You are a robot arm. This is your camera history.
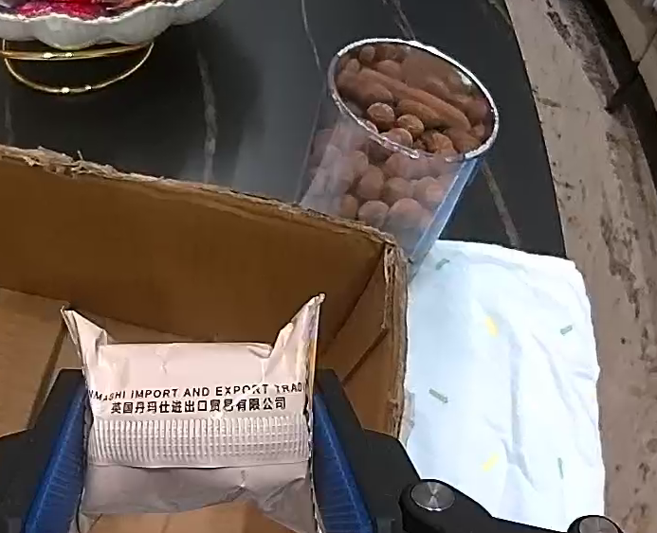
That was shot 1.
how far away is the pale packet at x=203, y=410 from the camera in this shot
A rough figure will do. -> Approx. 10 centimeters.
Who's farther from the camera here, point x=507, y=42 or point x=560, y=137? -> Point x=560, y=137.
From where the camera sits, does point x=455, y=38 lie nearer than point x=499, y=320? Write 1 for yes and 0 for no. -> 0
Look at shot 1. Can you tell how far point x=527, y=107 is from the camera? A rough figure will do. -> Approx. 54 centimeters.
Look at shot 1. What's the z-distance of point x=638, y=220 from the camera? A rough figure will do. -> Approx. 108 centimeters.
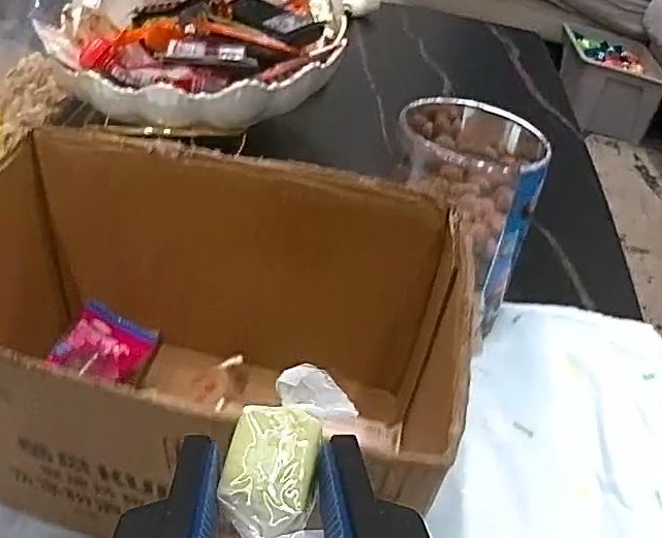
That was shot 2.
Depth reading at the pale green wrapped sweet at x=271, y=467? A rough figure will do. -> Approx. 12 centimeters.
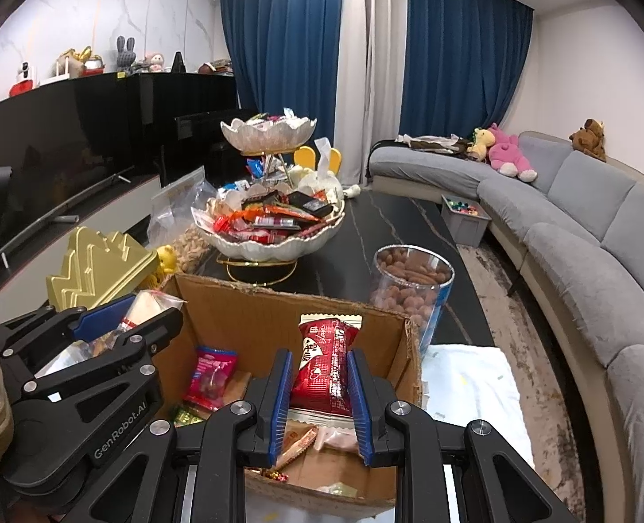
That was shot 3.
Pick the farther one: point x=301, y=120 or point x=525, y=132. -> Point x=525, y=132.
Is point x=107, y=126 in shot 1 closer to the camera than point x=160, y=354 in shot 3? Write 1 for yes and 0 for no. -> 0
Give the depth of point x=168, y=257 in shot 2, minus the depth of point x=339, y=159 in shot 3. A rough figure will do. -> -90 centimeters.
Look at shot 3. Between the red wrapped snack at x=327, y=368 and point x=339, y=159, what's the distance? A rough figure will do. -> Approx. 127 centimeters.
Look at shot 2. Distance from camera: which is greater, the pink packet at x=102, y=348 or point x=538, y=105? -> Point x=538, y=105.
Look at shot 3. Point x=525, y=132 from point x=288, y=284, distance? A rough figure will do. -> Approx. 282 centimeters.
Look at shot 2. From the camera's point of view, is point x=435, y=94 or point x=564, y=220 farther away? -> Point x=435, y=94.
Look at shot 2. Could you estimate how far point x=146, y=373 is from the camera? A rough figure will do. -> Approx. 37 centimeters.
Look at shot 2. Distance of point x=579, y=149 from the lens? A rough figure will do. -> Approx. 69 centimeters.
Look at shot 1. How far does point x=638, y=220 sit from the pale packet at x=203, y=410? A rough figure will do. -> Approx. 119 centimeters.
